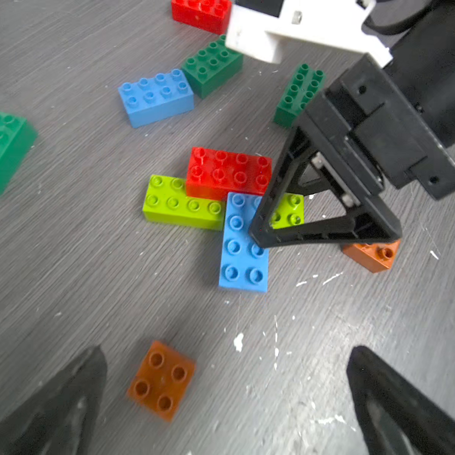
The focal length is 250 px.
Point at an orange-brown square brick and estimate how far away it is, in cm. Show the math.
Location: (162, 380)
Edges: (139, 368), (185, 392)
Span in the image = sqrt((185 - 139)**2 + (392 - 368)**2) = 52 px
True span ~ 3.1 cm
Depth = focal length * true span / span in the image = 250 * 3.1 / 52 = 14.9 cm
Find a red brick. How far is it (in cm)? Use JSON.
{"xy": [228, 172], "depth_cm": 19.1}
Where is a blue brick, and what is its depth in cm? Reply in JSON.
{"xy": [242, 244], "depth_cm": 17.3}
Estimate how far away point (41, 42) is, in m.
0.276
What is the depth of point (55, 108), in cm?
24.6
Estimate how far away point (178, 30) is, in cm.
30.3
